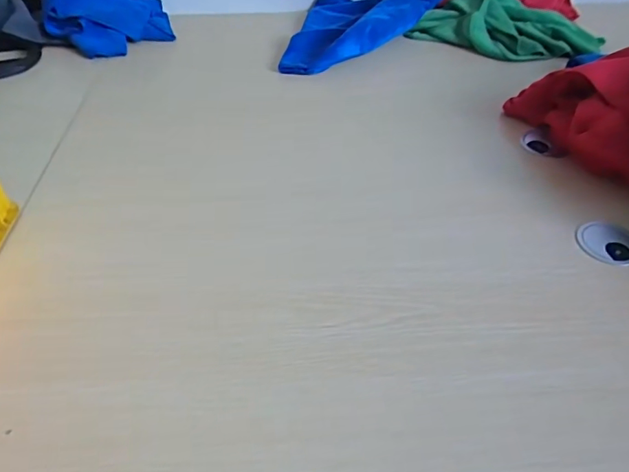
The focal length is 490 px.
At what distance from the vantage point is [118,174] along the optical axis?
72.7 centimetres

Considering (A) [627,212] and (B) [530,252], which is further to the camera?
(A) [627,212]

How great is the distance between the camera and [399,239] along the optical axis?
2.066 feet

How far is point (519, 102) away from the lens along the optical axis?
771 mm

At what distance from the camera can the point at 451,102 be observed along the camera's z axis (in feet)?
2.663

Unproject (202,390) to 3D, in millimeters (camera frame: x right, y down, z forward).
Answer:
(-101, 138, 441)

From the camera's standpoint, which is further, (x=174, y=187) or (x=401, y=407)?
(x=174, y=187)

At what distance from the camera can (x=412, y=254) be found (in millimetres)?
610

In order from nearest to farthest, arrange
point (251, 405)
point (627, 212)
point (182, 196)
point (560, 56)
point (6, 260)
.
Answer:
point (251, 405) → point (6, 260) → point (627, 212) → point (182, 196) → point (560, 56)

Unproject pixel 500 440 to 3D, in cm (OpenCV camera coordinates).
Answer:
(15.4, 16.9, 41.3)

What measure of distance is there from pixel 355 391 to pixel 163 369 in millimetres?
180

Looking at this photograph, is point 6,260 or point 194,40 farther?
point 194,40

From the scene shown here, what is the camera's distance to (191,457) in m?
0.399

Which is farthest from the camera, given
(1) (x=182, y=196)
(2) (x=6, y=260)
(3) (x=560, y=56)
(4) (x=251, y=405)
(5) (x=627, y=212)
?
(3) (x=560, y=56)

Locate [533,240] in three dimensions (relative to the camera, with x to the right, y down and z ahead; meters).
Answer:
(0.253, 0.004, 0.573)

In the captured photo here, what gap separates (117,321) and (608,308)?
54.1 centimetres

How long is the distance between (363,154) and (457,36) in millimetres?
434

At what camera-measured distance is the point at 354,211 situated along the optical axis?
689mm

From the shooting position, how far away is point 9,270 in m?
0.555

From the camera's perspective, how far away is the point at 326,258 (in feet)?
2.202

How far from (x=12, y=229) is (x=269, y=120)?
40.6 cm

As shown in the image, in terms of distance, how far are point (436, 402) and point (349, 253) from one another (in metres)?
0.261

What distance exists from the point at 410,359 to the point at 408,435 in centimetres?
7.0
